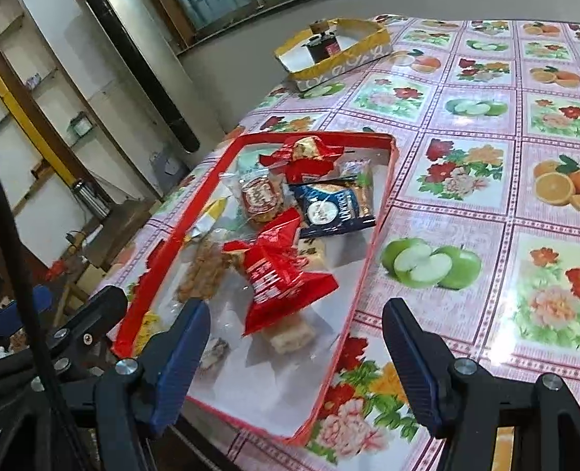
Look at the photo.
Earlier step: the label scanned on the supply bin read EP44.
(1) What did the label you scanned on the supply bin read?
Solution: It read EP44.
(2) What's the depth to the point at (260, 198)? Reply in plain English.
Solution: The distance between the lens and the point at (260, 198) is 265 millimeters.
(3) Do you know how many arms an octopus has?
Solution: An octopus has eight arms.
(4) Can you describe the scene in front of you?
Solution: A white tray with a red rim sits on a table covered by a cloth printed with flowers and fruit, and it holds a mix of small wrapped packets. A smaller box with a yellow rim is further back, near the edge of the table. Black parts of my gripper show at the bottom and left of the view.
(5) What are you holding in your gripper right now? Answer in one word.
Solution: Nothing
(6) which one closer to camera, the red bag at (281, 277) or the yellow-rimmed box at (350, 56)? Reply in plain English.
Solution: Of the red bag at (281, 277) and the yellow-rimmed box at (350, 56), nearest the camera position is the red bag.
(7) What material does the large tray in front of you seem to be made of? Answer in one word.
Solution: Plastic
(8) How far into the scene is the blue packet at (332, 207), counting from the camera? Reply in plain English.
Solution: The blue packet at (332, 207) has a depth from the camera of 257 millimeters.
